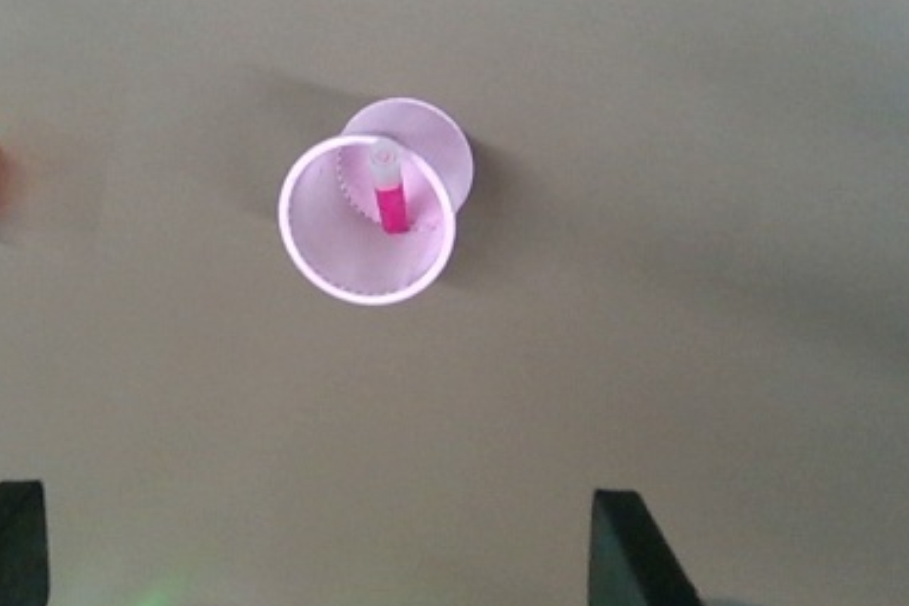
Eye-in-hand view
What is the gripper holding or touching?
Nothing that can be seen.
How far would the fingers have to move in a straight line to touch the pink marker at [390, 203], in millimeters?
342
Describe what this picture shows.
A pale pink cup with a round base holds a pink and white marker on a plain greyish-brown surface, with two dark gripper fingers at the bottom edge.
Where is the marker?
The marker is inside the pale pink cup.
